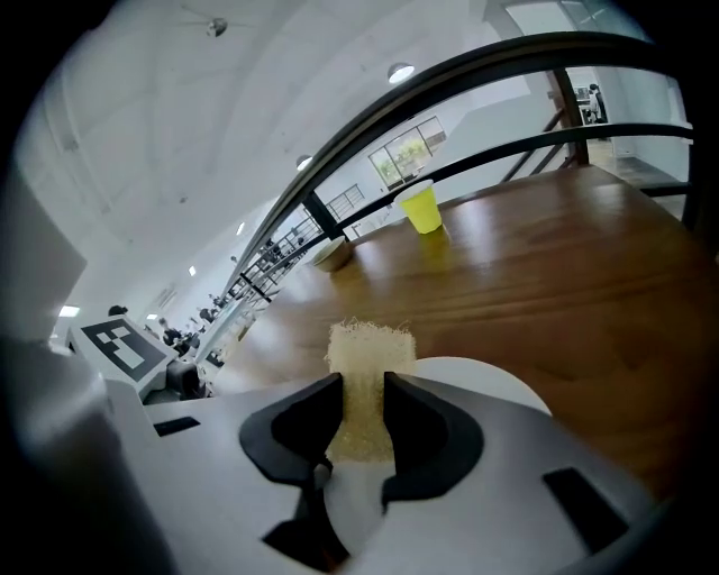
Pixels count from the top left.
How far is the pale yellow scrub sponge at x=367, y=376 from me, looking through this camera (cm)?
10.3 cm.
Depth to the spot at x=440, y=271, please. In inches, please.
7.9 in.
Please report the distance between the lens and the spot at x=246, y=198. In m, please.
3.604 m.
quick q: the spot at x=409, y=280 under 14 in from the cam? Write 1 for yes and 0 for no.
1
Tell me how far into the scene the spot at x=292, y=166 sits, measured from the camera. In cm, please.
394.9 cm.
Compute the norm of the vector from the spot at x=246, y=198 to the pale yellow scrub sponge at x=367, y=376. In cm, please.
523.4 cm.
